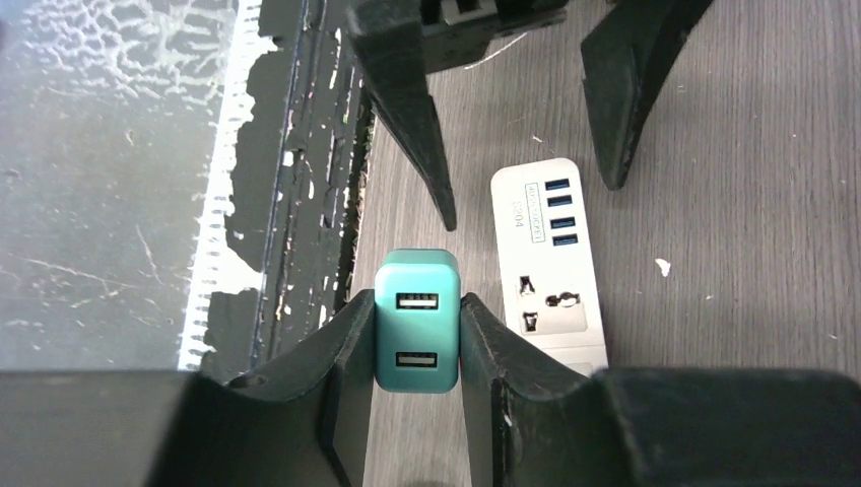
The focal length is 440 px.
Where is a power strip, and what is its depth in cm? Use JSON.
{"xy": [539, 208], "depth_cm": 24.0}
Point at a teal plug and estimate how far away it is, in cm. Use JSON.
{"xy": [416, 283], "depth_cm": 13.0}
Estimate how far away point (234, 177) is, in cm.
34.3
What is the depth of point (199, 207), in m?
0.349
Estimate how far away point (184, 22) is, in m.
0.386
